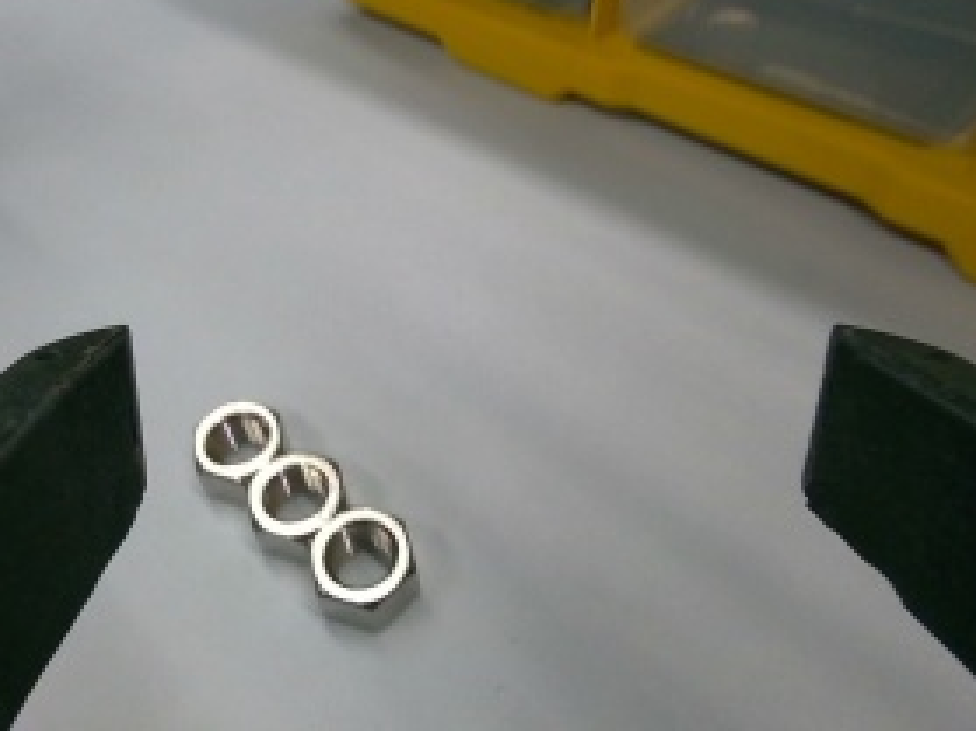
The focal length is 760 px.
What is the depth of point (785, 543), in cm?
15.7
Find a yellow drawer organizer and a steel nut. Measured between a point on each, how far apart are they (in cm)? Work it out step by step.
Yellow drawer organizer: pixel (886, 40), depth ≈ 19.9 cm
Steel nut: pixel (362, 536), depth ≈ 16.2 cm
Offset in the image plane ≈ 18.1 cm
Depth offset = 19.9 − 16.2 = 3.7 cm
Total distance = √(offset in the image plane² + depth offset²) = √(18.1² + 3.7²) = 18.5 cm
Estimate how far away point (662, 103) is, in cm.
24.8
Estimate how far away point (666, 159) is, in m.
0.251
